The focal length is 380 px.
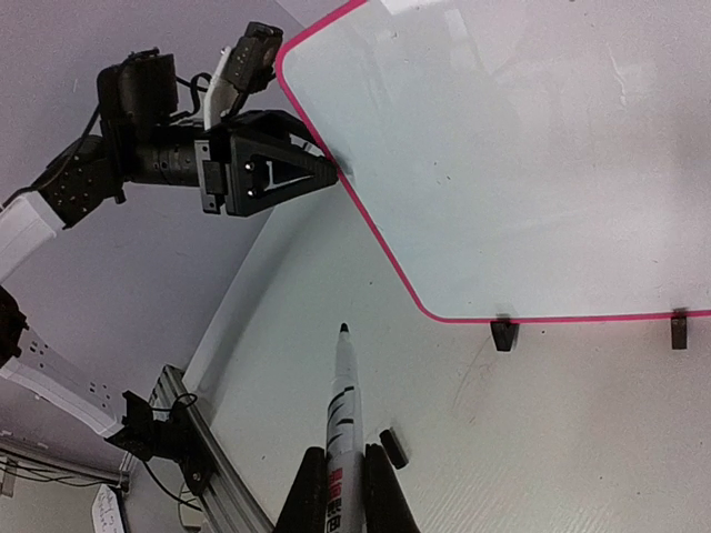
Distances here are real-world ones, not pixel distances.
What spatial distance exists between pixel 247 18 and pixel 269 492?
0.82 m

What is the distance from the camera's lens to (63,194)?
0.863ft

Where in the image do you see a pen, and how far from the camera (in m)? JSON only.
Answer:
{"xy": [344, 405], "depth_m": 0.104}

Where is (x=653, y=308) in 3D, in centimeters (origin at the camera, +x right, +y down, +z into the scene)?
(23.3, 3.1, 22.5)

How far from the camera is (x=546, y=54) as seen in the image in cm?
15.6

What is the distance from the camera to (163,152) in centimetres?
28.9

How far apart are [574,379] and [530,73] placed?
239mm

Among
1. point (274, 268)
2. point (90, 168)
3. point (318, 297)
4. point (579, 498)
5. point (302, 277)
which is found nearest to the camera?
point (579, 498)

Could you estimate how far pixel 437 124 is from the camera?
21.7cm

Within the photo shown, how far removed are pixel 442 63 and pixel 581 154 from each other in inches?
3.76

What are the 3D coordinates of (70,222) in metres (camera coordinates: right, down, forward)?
(-0.247, -0.040, 0.279)

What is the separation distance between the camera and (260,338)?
23.11 inches

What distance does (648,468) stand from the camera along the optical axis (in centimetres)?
19.6

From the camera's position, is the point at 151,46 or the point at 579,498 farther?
the point at 151,46

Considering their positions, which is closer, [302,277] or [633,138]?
[633,138]

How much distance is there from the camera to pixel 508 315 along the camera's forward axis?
0.31 m

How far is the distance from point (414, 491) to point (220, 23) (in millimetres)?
806

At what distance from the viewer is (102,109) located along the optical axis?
0.862 feet
